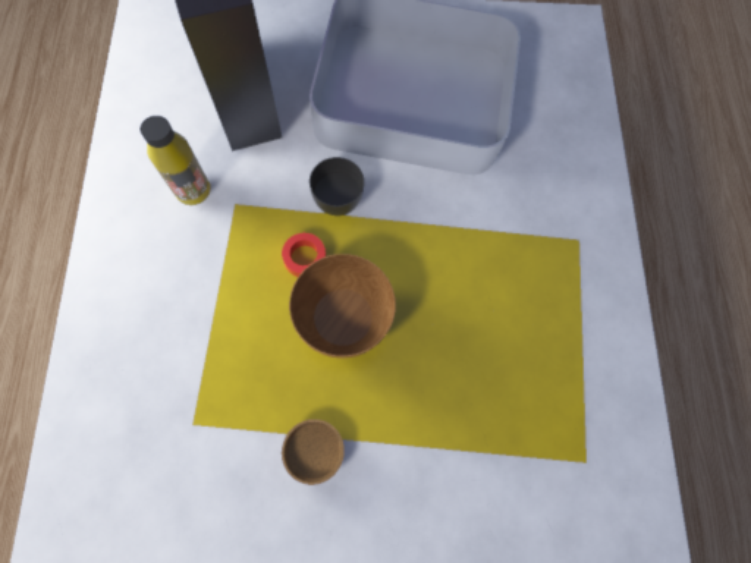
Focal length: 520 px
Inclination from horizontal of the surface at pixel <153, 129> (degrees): 0 degrees
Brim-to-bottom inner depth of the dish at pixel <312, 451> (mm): 17 mm
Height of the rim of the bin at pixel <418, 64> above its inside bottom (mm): 60 mm
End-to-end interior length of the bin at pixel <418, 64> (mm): 235 mm
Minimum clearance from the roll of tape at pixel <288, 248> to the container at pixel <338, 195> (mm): 35 mm
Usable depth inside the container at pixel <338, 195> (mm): 32 mm
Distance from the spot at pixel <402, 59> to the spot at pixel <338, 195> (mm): 225 mm
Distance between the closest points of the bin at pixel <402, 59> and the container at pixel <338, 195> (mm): 30 mm
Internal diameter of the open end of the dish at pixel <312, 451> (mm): 59 mm
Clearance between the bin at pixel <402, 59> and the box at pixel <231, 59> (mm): 41 mm
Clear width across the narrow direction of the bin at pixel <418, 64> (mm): 195 mm
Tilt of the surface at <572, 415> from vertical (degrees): 90 degrees
